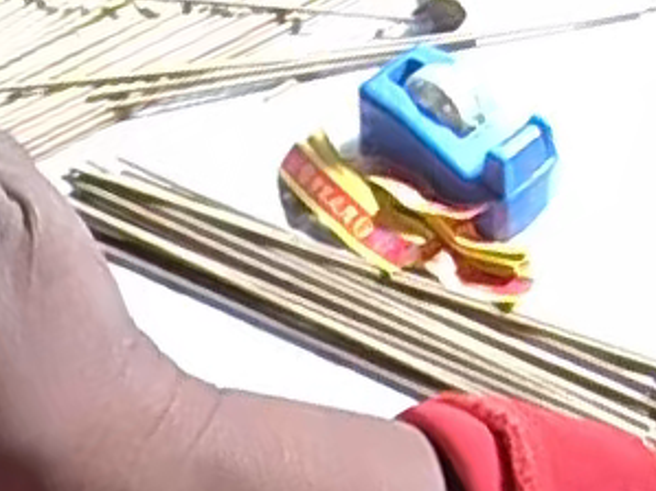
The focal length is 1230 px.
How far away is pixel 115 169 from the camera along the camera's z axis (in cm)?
64.3

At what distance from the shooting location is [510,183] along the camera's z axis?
577mm

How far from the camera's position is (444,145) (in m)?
0.587

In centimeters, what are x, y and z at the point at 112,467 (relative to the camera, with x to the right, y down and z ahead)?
(-3.9, 4.1, 23.9)

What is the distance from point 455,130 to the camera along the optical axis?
59.2 centimetres

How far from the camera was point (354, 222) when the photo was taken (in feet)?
1.950

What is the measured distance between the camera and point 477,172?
58.0cm

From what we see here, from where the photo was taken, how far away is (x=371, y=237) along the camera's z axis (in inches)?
23.20

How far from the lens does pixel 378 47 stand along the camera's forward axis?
2.292ft

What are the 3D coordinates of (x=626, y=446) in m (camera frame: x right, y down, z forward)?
(0.067, 0.045, 0.273)

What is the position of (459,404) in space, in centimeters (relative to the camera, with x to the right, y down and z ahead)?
(3.0, 3.6, 28.1)

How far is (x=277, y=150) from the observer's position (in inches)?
25.52
